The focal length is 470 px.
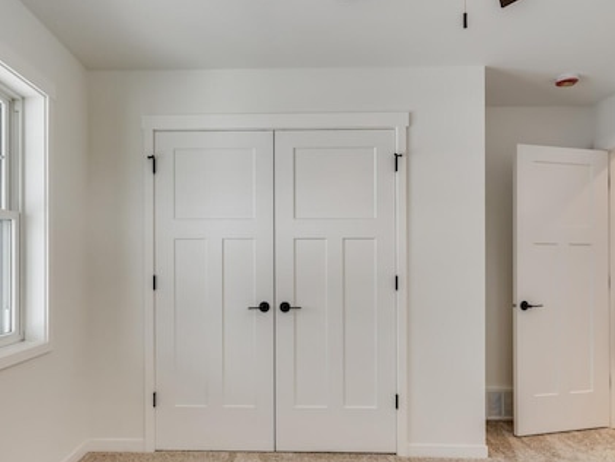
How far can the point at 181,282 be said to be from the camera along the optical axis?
116 inches

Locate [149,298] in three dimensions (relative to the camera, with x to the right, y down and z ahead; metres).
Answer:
(-1.03, 0.44, 2.93)

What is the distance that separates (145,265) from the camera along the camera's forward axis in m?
2.94

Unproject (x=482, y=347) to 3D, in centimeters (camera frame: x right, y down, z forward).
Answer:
(110, 74, 301)

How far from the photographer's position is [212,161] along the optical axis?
9.87 feet

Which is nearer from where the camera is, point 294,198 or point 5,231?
point 5,231

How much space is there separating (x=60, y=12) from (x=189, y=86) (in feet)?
2.85

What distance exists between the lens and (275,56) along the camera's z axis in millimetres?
2883

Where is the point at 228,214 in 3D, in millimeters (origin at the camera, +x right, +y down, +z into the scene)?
(-517, -105, 2995)

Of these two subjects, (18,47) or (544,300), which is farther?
(544,300)

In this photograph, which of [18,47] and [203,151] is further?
[203,151]

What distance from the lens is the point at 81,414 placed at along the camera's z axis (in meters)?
2.73

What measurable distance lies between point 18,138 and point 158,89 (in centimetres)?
95

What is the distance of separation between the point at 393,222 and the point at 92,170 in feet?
6.52

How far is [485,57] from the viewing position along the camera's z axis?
2995 mm

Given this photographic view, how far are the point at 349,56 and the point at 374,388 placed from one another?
2.06 meters

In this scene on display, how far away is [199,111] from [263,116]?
42 centimetres

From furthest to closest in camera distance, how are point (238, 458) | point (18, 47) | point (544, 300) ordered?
point (544, 300) → point (238, 458) → point (18, 47)

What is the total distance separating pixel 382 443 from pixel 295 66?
8.05ft

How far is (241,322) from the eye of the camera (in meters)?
2.96

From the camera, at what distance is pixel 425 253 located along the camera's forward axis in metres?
3.04

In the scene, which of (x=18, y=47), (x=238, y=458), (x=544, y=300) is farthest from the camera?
(x=544, y=300)

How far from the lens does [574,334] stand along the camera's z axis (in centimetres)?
351
